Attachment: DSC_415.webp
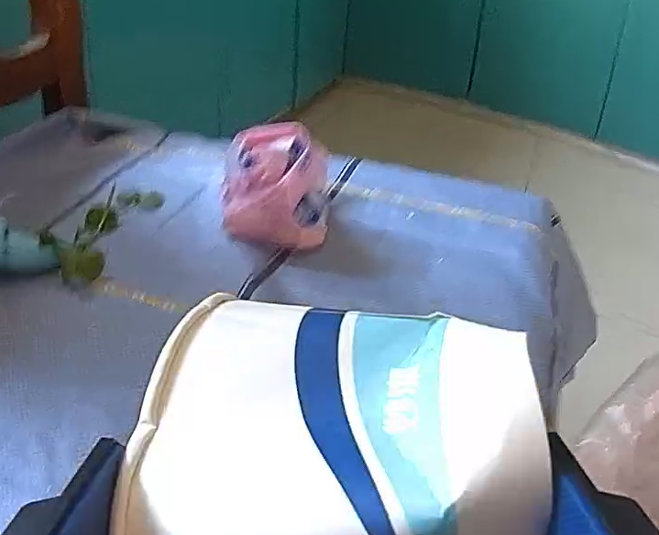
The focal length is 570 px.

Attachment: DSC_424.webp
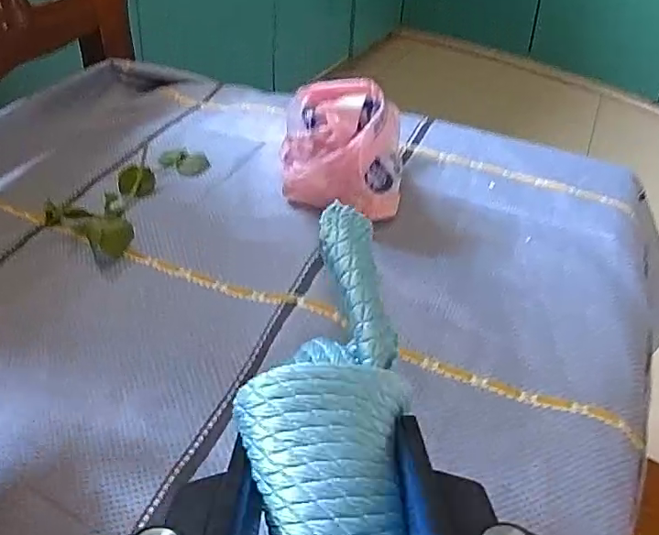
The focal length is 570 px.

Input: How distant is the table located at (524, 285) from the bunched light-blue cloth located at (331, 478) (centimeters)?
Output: 18.8cm.
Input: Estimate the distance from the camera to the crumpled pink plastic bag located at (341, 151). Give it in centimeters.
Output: 26.9cm.
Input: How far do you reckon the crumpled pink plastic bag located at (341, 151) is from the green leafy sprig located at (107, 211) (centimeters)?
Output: 13.8cm.
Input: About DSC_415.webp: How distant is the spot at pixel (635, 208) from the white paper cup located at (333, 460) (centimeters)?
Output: 153.4cm.
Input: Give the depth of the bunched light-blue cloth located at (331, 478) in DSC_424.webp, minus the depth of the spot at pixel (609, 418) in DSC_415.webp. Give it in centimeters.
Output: -7.8cm.
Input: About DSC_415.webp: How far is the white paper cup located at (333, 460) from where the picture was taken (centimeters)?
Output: 10.4cm.
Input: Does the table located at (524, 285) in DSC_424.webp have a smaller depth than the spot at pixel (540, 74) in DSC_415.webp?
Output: Yes.
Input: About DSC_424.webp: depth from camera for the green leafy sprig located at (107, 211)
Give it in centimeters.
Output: 30.2cm.
